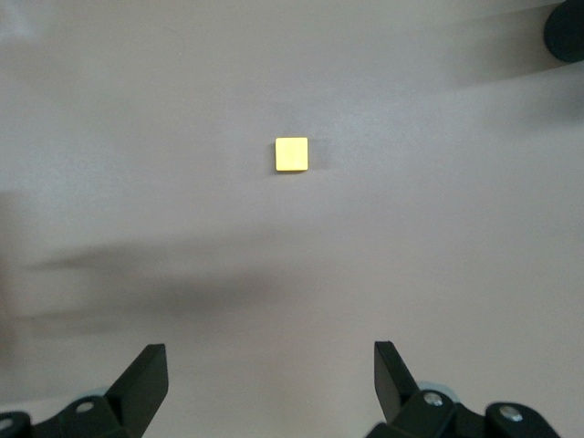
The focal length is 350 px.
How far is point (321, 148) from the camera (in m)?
0.587
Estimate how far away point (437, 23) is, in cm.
55.6
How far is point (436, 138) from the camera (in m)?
0.580
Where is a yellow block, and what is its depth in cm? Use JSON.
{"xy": [290, 150], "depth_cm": 55.8}
